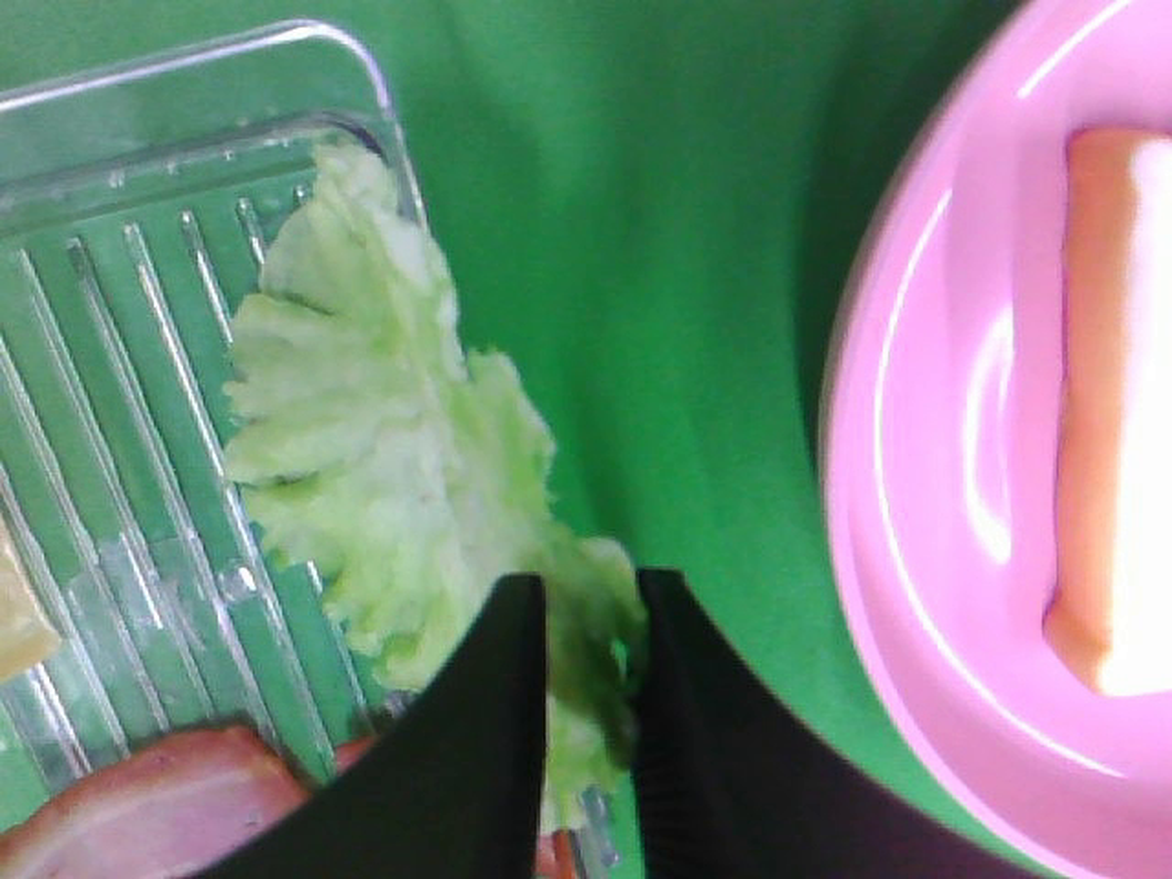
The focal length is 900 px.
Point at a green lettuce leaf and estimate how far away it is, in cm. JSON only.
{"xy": [392, 453], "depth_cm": 17.3}
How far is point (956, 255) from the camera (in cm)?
17.0
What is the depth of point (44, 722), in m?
0.203
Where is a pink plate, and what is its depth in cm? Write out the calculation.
Location: (942, 401)
Endpoints: (997, 39), (997, 830)
Apparent span = 830 - 39 = 791 px
True span ≈ 14.3 cm
Depth = focal length * true span / apparent span = 900 * 14.3 / 791 = 16.3 cm
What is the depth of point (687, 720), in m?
0.082
